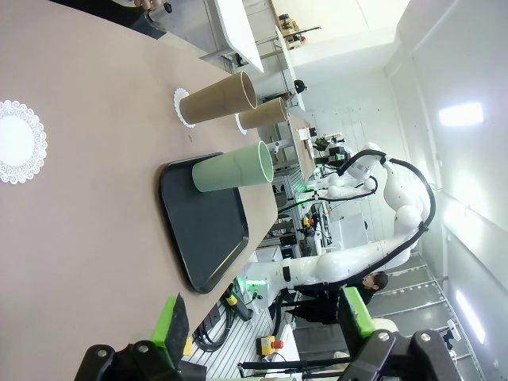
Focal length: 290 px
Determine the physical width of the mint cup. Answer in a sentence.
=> I'd put it at 7.0cm.
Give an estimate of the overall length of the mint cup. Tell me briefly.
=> Roughly 17.1cm at its longest.
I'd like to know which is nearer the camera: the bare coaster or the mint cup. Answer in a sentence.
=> That would be the bare coaster.
